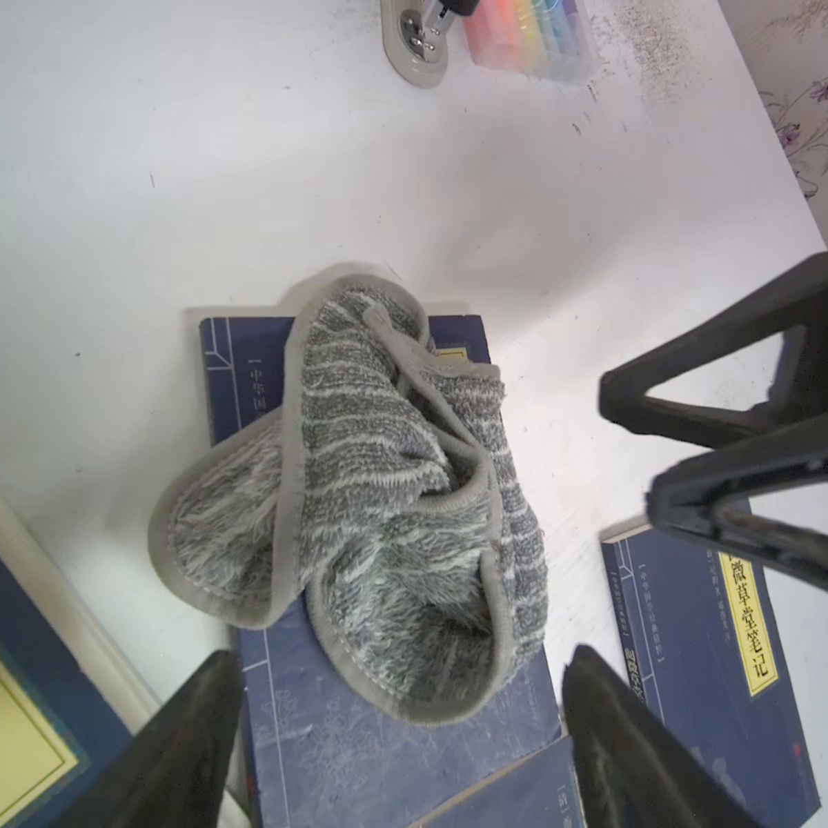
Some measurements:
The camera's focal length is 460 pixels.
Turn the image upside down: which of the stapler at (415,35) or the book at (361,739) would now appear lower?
the stapler
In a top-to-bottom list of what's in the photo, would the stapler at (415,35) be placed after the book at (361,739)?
no
